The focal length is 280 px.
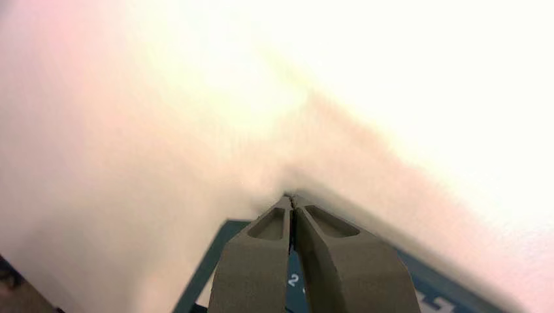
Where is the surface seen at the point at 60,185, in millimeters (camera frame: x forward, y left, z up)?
(383, 295, -38)

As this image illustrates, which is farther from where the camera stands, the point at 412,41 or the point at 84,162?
the point at 84,162

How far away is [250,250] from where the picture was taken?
0.08 m

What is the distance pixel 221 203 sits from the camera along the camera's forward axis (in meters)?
0.35

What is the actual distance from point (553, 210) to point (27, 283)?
68.1 cm

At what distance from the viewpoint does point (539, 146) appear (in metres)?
0.31

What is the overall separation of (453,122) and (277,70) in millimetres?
213

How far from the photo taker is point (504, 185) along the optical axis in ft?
1.02

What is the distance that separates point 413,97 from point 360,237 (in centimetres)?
28.6

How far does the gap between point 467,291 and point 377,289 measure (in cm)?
33.9

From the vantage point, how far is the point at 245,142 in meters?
0.35

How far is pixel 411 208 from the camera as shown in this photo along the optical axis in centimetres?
32.7

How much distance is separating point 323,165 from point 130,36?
0.30m

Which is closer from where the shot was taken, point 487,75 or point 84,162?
point 487,75

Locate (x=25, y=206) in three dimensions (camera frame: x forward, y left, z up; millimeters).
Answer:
(391, 352, -69)

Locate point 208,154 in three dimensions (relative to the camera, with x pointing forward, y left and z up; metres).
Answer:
(0.354, 0.081, 0.005)

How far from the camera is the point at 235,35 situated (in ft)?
1.12

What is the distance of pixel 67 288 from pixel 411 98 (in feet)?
1.72

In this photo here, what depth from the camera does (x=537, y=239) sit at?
1.022ft

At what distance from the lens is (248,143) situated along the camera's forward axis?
347 millimetres

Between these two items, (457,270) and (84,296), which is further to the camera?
(84,296)
